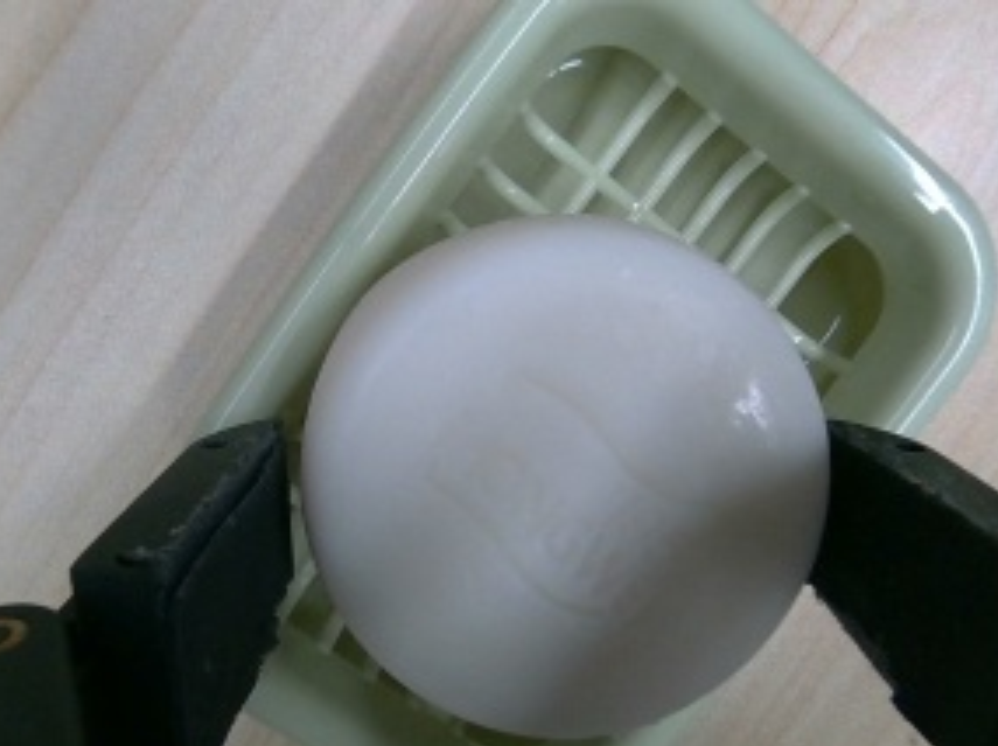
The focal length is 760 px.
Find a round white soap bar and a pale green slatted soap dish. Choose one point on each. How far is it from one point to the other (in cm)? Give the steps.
Round white soap bar: at (565, 474), depth ≈ 7.5 cm
Pale green slatted soap dish: at (912, 225), depth ≈ 10.9 cm
Gap across the image ≈ 6.3 cm
Depth gap = 10.9 - 7.5 = 3.4 cm
Straight-line distance = √(gap across the image² + depth gap²) = √(6.3² + 3.4²) = 7.2 cm
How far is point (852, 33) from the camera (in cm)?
13.0
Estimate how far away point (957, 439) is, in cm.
14.4
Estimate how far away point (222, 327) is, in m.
0.132
